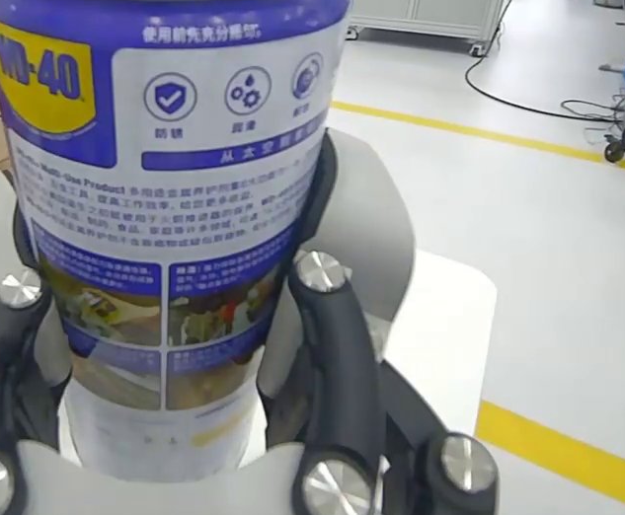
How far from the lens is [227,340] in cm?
9.7

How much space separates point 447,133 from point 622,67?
1626mm

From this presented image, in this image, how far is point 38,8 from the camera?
5.1cm

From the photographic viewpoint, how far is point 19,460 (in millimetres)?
59

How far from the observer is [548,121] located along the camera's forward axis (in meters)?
2.381

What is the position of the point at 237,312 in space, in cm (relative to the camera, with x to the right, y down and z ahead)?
(-1.5, 1.1, 9.4)

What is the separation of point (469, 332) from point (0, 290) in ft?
1.370

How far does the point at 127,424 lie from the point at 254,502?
56 millimetres

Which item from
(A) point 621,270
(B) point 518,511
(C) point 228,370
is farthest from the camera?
(A) point 621,270

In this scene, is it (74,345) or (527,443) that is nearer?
(74,345)

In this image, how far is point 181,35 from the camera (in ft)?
0.179

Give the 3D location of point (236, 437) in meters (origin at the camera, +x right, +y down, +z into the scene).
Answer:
(-0.020, 0.047, 0.130)

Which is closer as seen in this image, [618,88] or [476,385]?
[476,385]

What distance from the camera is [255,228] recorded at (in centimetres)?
8.3

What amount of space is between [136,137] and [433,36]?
12.147ft

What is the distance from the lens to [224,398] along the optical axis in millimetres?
111

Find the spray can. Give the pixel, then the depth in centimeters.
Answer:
(167, 141), 6.4 centimeters

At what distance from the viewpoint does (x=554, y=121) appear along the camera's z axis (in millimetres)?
2384
